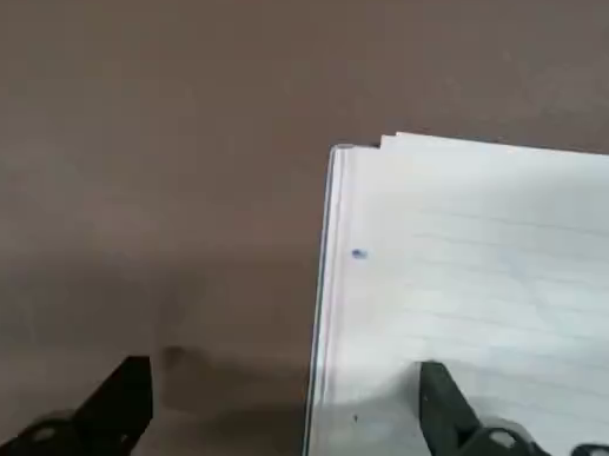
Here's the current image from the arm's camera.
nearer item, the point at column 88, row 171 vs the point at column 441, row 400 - The point at column 441, row 400.
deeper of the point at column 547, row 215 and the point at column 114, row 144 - The point at column 114, row 144.
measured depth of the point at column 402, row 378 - 15 cm.
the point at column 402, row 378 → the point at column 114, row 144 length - 13 cm.
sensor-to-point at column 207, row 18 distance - 15 cm.
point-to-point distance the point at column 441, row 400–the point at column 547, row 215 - 7 cm.
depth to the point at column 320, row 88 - 15 cm.
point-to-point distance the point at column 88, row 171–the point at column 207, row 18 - 7 cm.
